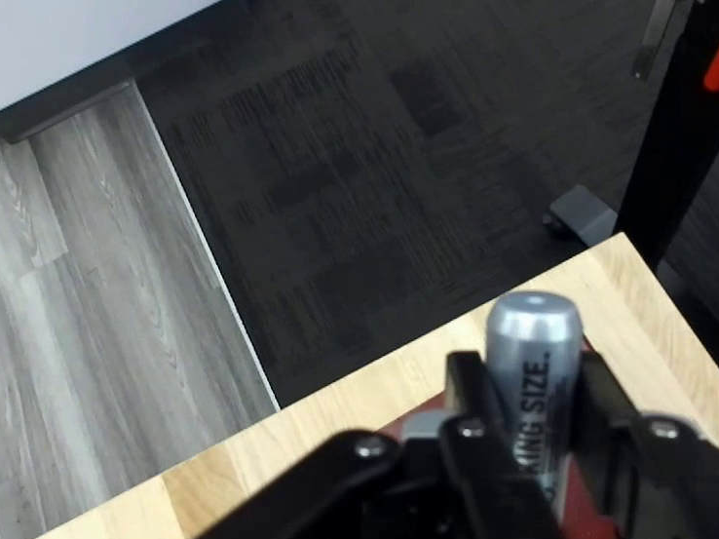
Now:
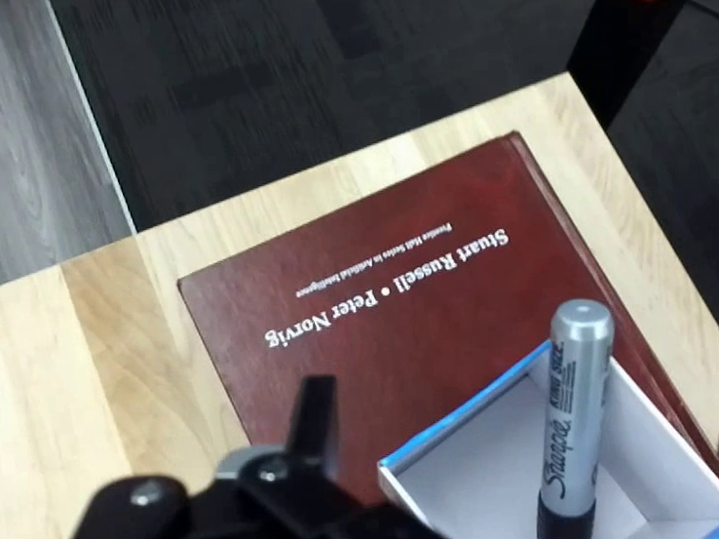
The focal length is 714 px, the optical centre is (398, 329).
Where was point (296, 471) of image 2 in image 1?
on the gripper
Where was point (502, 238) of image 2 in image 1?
hidden
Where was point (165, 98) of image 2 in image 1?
[261, 200]
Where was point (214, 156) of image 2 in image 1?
[310, 249]
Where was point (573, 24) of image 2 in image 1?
[653, 71]
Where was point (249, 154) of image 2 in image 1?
[343, 244]
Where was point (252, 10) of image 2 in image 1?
[334, 104]
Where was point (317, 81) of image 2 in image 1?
[400, 164]
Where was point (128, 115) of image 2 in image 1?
[229, 220]
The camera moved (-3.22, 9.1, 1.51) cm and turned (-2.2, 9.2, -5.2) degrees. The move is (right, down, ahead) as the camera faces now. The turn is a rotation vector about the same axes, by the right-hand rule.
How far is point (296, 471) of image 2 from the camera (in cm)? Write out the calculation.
Match in image 1: it moves with the camera, so can't triangulate
Depth by eye ≈ 11.7 cm
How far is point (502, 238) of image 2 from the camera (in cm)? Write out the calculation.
Match in image 1: hidden, so can't triangulate
Depth by eye ≈ 36.6 cm
